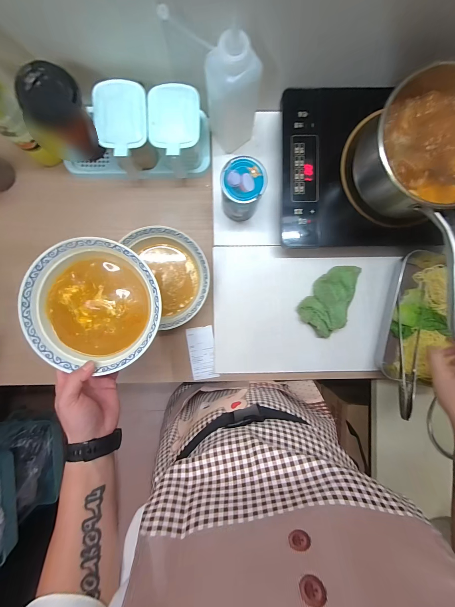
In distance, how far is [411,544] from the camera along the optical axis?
20.9 cm

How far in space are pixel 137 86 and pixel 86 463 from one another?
0.569m

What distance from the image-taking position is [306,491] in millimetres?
249

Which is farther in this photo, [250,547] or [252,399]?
[252,399]

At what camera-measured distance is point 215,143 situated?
505mm

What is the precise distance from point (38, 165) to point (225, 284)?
44.6 centimetres

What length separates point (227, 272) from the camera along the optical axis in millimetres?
523

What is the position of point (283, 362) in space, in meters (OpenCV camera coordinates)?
(0.119, 0.125, 0.540)

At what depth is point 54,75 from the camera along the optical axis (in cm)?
36.5

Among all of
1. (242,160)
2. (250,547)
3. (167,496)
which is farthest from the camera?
(242,160)

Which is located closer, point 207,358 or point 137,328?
point 137,328

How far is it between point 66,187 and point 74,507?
57.8 centimetres

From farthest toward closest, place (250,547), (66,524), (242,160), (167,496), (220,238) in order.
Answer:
1. (220,238)
2. (242,160)
3. (66,524)
4. (167,496)
5. (250,547)

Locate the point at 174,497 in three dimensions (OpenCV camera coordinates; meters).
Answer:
(-0.058, 0.210, 0.273)

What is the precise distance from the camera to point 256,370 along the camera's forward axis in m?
0.544

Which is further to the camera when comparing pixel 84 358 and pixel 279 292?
pixel 279 292

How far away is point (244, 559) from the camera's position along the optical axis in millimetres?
204

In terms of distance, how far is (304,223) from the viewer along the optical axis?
0.459 meters

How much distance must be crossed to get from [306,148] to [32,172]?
1.799ft

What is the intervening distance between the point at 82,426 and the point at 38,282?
0.202 meters

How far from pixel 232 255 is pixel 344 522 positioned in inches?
16.81

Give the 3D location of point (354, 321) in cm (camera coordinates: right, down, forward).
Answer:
(26.1, 3.7, 51.7)

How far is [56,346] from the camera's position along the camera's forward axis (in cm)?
35.3
